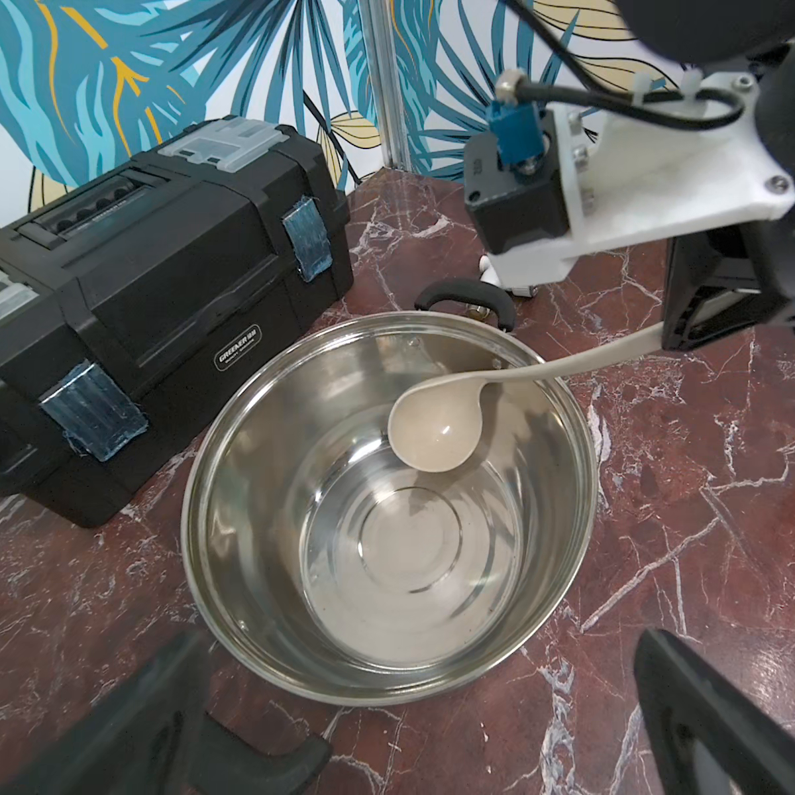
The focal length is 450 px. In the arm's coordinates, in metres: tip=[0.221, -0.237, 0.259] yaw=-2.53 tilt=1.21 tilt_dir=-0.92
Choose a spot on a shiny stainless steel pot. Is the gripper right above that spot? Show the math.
Shiny stainless steel pot: at (375, 578)
Going straight down, the gripper lands at: (459, 768)
Gap right in the picture ≈ -0.061 m
Gap up in the picture ≈ 0.114 m
Picture right, in the arm's axes = (cos(yaw), sin(yaw)) = (cos(-2.53), sin(-2.53)) = (-0.819, -0.574)
Picture up, in the arm's axes = (-sin(yaw), cos(yaw)) = (0.574, -0.819)
Move = gap right * picture right + gap up * picture up = -0.061 * (-0.819, -0.574) + 0.114 * (0.574, -0.819) = (0.115, -0.058) m
Target = tip + move = (0.221, -0.237) + (0.115, -0.058) = (0.336, -0.295) m
Length of the move = sqrt(0.115^2 + (-0.058)^2) = 0.129 m
Lined up (within 0.02 m)? 0.129 >= 0.02, so no
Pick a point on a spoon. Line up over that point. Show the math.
Spoon: at (436, 418)
Going straight down, the gripper lands at: (459, 768)
Gap right in the picture ≈ -0.005 m
Gap up in the picture ≈ 0.220 m
Picture right, in the arm's axes = (cos(yaw), sin(yaw)) = (cos(-2.53), sin(-2.53)) = (-0.819, -0.574)
Picture up, in the arm's axes = (-sin(yaw), cos(yaw)) = (0.574, -0.819)
Move = gap right * picture right + gap up * picture up = -0.005 * (-0.819, -0.574) + 0.220 * (0.574, -0.819) = (0.130, -0.177) m
Target = tip + move = (0.221, -0.237) + (0.130, -0.177) = (0.351, -0.414) m
Length of the move = sqrt(0.130^2 + (-0.177)^2) = 0.220 m
Lined up already (within 0.02 m)? 0.220 >= 0.02, so no
